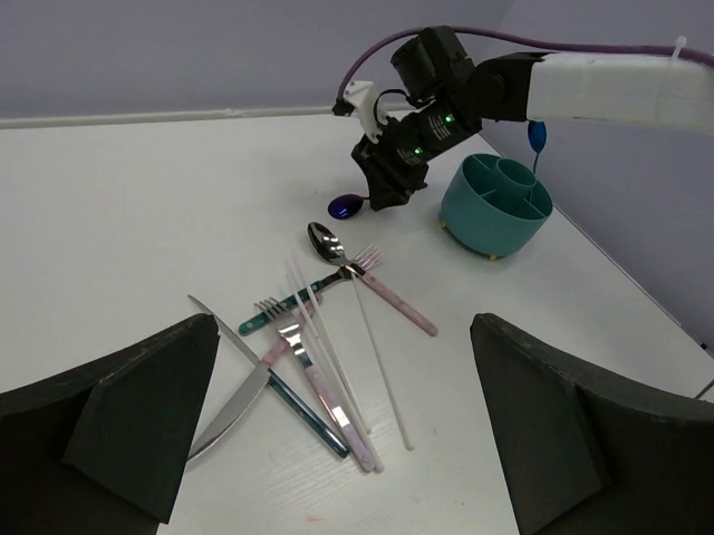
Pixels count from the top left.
In this photo, of the pink-handled fork @ (324, 388) and the silver spoon @ (326, 240), the one closer to the camera is the pink-handled fork.
distance from the green-handled fork @ (254, 323) to the silver spoon @ (326, 240) is roughly 14.9 cm
The teal cup @ (497, 206) appears at a camera distance of 64.1 cm.
